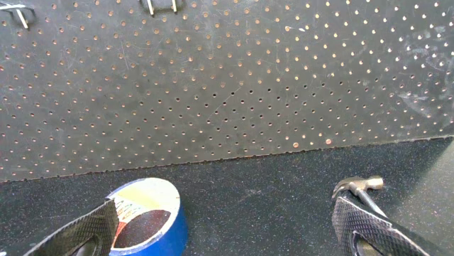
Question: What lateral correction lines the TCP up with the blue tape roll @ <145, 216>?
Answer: Estimate: 9.8 cm to the left.

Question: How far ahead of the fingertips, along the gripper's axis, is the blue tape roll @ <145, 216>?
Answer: Around 12.0 cm forward.

